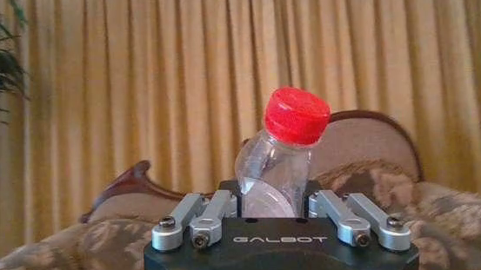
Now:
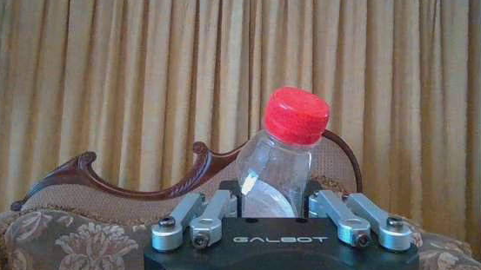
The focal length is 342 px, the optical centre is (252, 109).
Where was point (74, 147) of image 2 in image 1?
[128, 157]
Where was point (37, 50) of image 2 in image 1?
[83, 70]
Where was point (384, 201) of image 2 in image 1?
[445, 179]
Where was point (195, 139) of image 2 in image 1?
[242, 137]
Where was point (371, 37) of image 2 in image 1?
[411, 10]
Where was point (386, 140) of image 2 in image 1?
[440, 115]
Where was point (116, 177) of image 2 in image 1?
[170, 182]
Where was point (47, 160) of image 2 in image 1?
[105, 173]
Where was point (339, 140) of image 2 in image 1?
[389, 120]
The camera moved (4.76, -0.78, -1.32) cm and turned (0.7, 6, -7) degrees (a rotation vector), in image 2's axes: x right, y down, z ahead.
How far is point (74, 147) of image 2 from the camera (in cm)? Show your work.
Same point in image 1: (128, 157)
Lens distortion: small
Corrected for the turn = (128, 157) rotated by (-0.7, -6, 7) degrees = (80, 145)
Shift in x = 80 − 74 = 6 px, too small to triangulate
Depth ≈ 221.9 cm
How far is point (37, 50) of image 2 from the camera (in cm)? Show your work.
Same point in image 1: (83, 70)
Lens distortion: small
Corrected for the turn = (83, 70) rotated by (-0.7, -6, 7) degrees = (43, 48)
Shift in x = 43 − 37 = 6 px, too small to triangulate
Depth ≈ 225.2 cm
